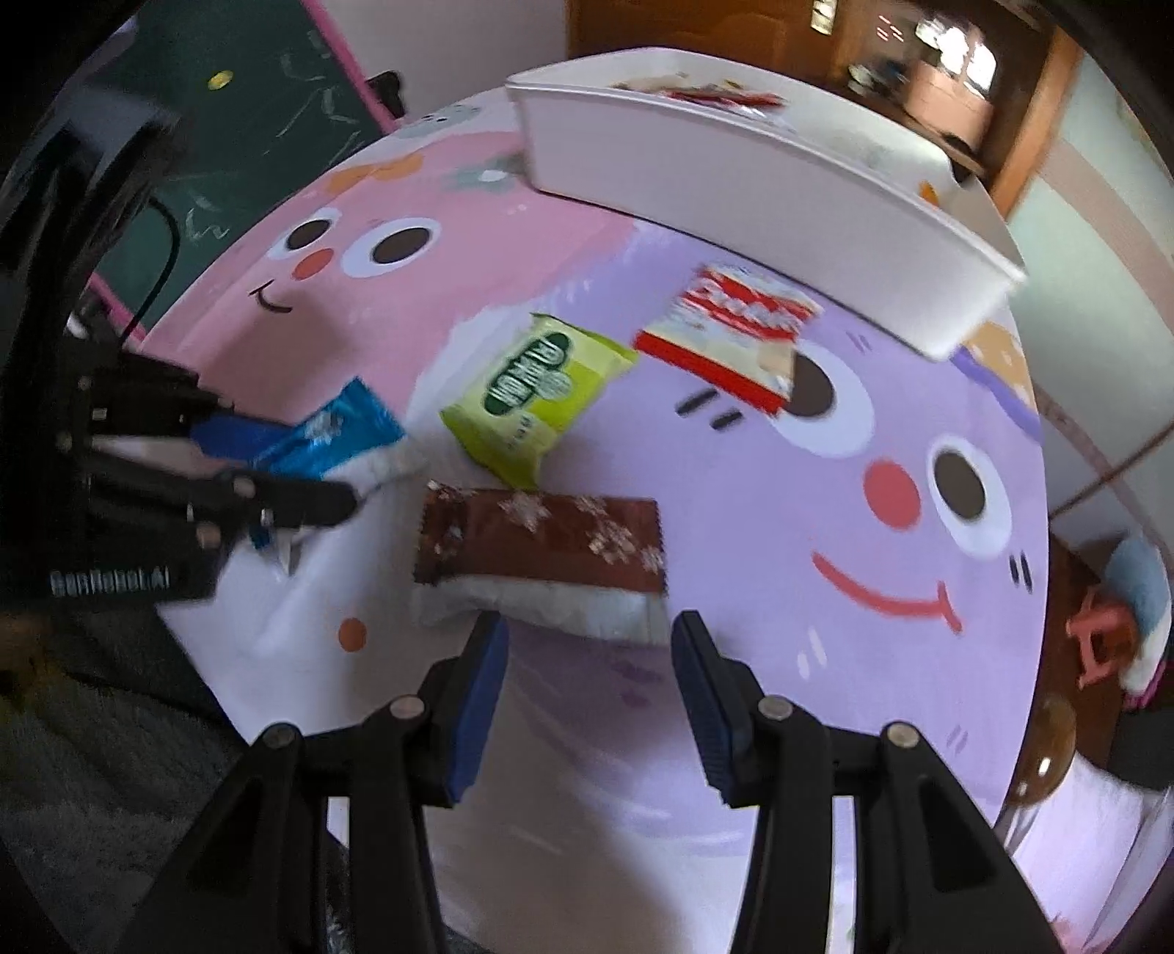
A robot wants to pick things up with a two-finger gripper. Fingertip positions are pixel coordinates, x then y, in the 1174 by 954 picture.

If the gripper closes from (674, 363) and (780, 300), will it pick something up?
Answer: No

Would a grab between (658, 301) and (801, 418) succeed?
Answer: Yes

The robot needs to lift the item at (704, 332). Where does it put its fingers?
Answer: [[657, 294], [810, 368]]

